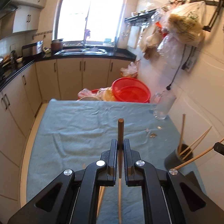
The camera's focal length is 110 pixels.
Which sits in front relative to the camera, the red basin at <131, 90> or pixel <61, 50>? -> Closer: the red basin at <131, 90>
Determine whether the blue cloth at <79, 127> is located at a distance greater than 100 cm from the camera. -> Nope.
